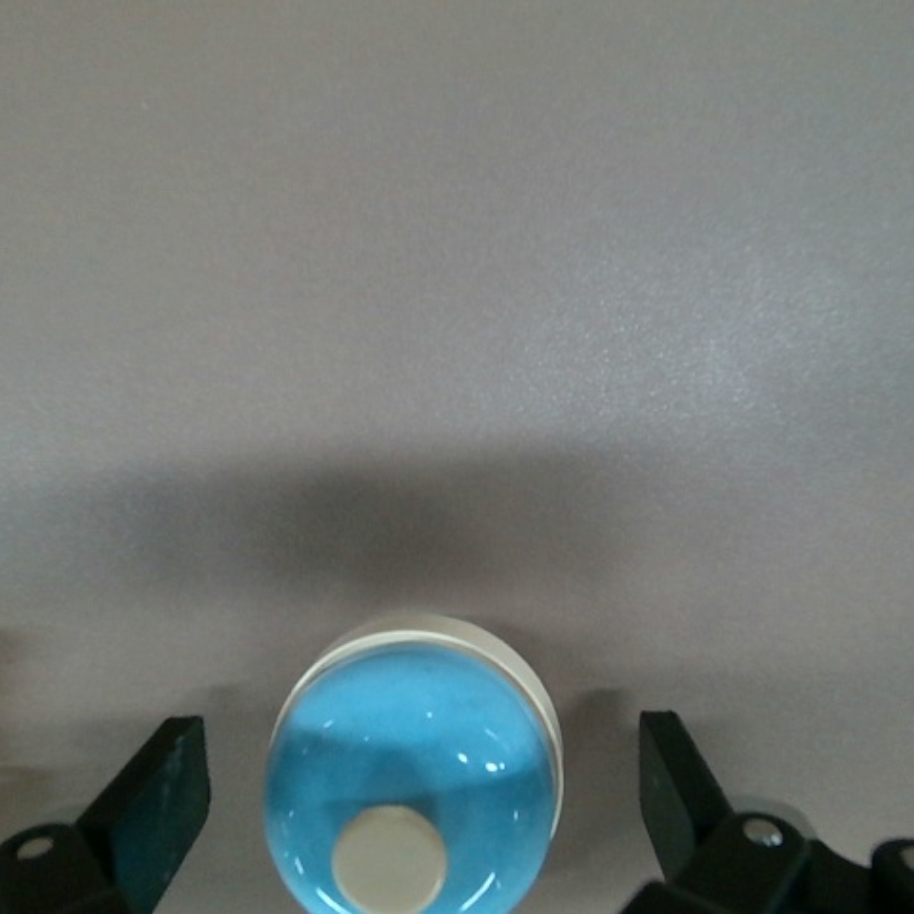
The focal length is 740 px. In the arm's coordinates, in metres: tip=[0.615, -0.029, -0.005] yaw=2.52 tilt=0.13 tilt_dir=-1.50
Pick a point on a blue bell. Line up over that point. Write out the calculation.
Blue bell: at (417, 777)
Going straight down, the gripper lands at: (421, 728)
Error right in the picture ≈ 0.003 m
Error up in the picture ≈ 0.004 m
Picture right, in the arm's axes = (cos(yaw), sin(yaw)) = (cos(2.52), sin(2.52)) = (-0.813, 0.582)
Picture up, in the arm's axes = (-sin(yaw), cos(yaw)) = (-0.582, -0.813)
Move = error right * picture right + error up * picture up = 0.003 * (-0.813, 0.582) + 0.004 * (-0.582, -0.813) = (-0.005, -0.002) m
Goal = tip + move = (0.615, -0.029) + (-0.005, -0.002) = (0.610, -0.031) m
Length of the move = sqrt((-0.005)^2 + (-0.002)^2) = 0.005 m
Lined up already (within 0.02 m)? 0.005 < 0.02, so yes
